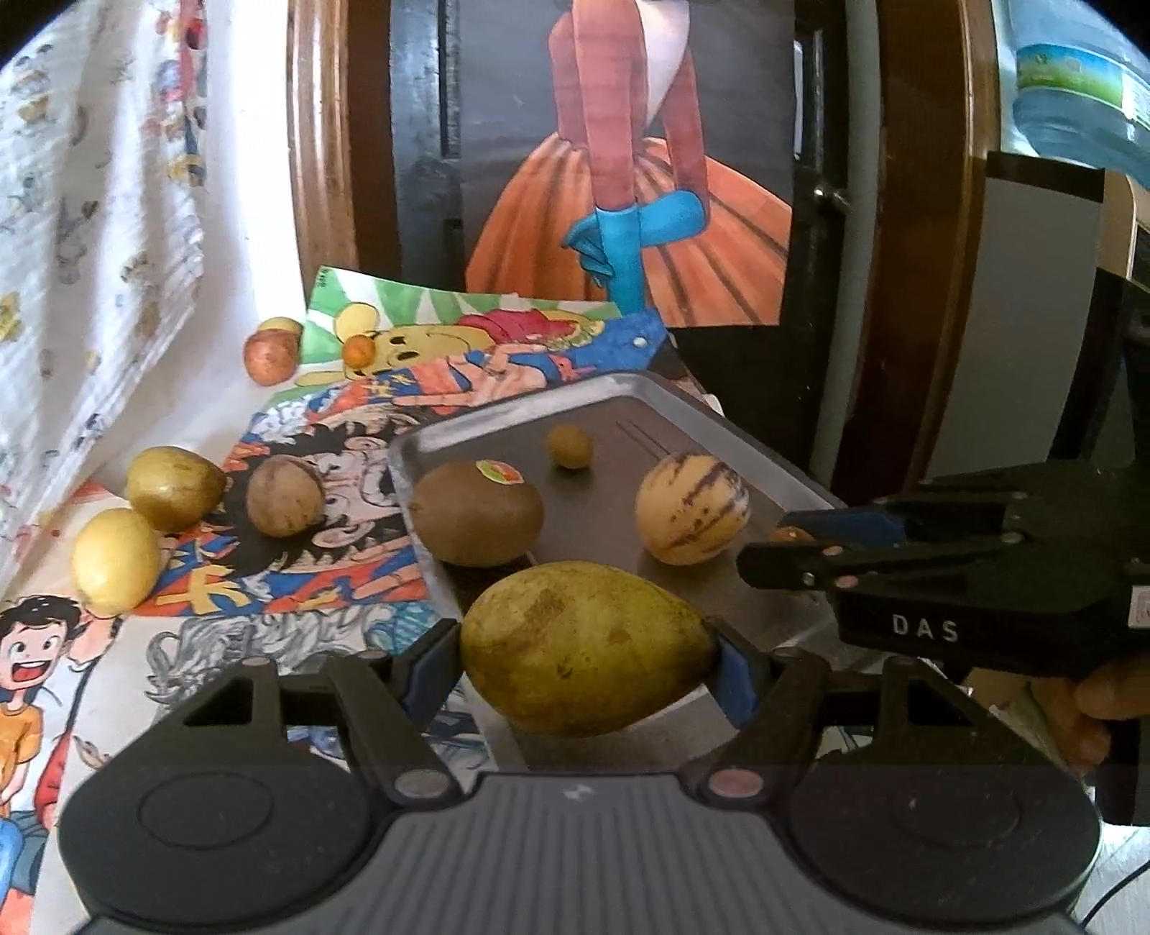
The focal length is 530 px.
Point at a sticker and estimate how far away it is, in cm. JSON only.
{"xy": [497, 472], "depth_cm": 23.4}
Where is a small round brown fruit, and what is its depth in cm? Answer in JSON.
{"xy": [568, 446], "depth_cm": 31.6}
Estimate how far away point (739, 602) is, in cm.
22.9
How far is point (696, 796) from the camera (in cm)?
5.7
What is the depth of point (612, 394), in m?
0.400
